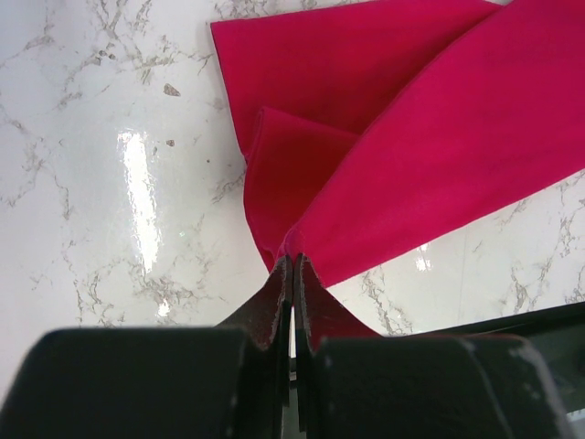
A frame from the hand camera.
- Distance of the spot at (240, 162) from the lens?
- approximately 0.255 meters
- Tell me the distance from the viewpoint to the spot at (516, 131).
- approximately 0.287 meters
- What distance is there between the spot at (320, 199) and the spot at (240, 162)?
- approximately 0.063 meters
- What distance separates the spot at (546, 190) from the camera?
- approximately 0.331 meters
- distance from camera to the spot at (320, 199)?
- approximately 0.247 meters
